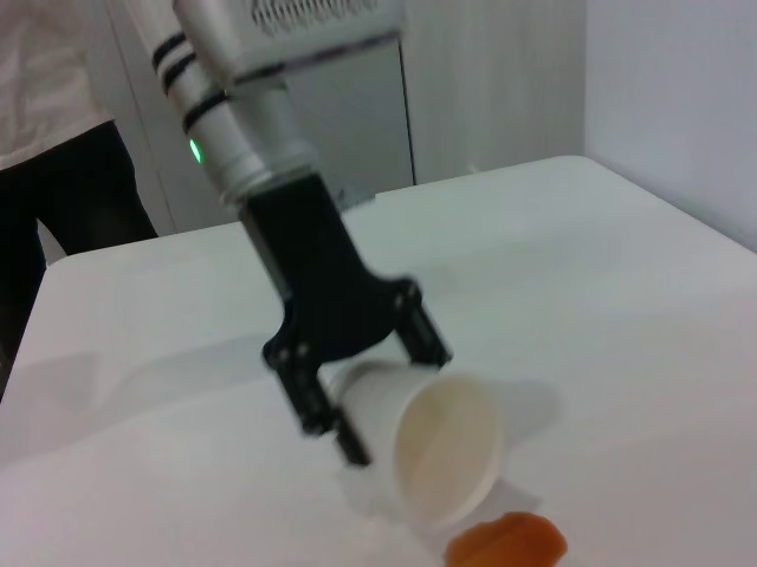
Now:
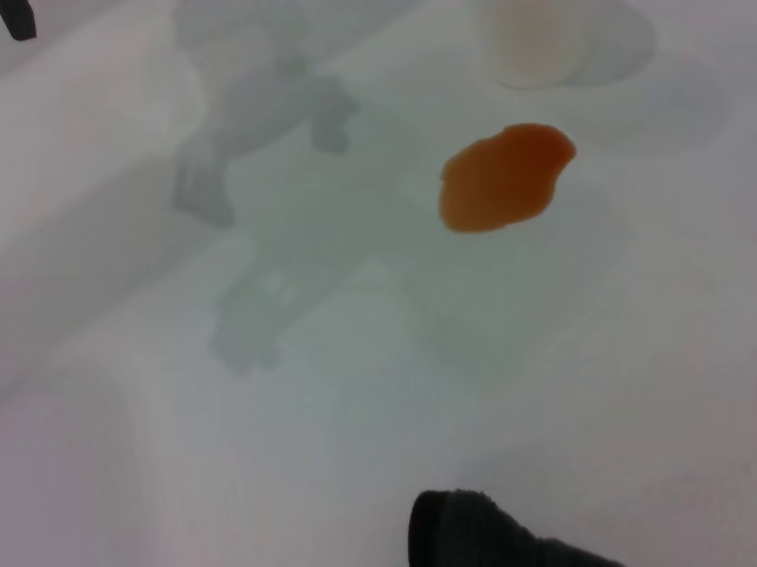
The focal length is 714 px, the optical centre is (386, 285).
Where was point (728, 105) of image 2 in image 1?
[706, 517]
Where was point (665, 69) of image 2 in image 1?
[649, 473]
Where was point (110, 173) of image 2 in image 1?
[145, 513]
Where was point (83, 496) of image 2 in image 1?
out of view
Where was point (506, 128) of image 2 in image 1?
[507, 512]
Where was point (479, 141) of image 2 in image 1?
[482, 522]
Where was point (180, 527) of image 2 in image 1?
out of view
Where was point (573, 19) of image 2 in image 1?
[569, 414]
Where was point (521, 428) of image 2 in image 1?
out of view
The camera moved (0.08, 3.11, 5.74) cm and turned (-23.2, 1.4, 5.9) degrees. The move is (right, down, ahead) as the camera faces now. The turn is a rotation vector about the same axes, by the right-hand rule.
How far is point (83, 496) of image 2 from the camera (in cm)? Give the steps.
Same point in image 1: out of view, so can't triangulate
Depth by eye ≈ 27.5 cm
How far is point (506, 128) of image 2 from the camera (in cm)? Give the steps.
Same point in image 1: (507, 512)
Lens distortion: small
Without the rotation = (507, 512) rotated by (23.2, -1.4, -5.9) degrees = (492, 204)
Parallax in y = 204 - 128 = 76 px
Pixels from centre = 204 - 285 = -81 px
Depth = (focal length · move down - pixels from centre · move ahead) / parallax = (714 · 3.11 - (-81) · 5.74) / 76 = (2220.54 - (-464.94)) / 76 = 2685.48 / 76 = 35.3 cm
